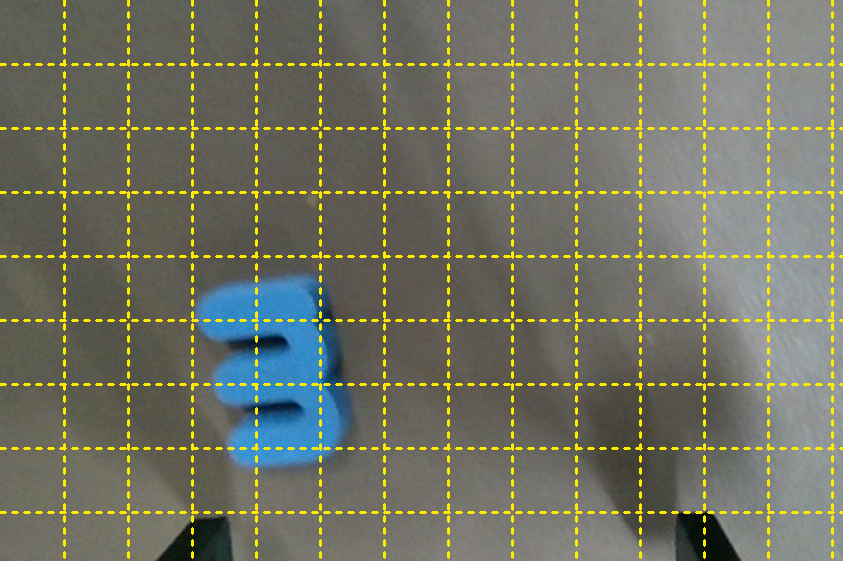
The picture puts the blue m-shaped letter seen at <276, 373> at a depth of 15 centimeters.
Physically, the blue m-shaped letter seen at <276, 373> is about 4 centimeters in length.
